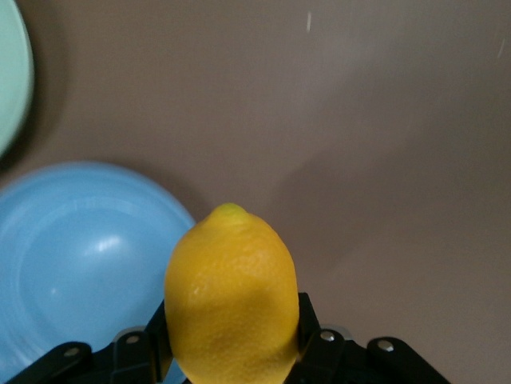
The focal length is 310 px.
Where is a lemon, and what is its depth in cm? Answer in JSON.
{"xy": [231, 290], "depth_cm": 12.9}
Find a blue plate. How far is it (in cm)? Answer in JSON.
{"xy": [91, 231], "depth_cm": 23.4}
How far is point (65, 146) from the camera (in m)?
0.245
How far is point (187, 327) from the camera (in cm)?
12.9
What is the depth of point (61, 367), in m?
0.096
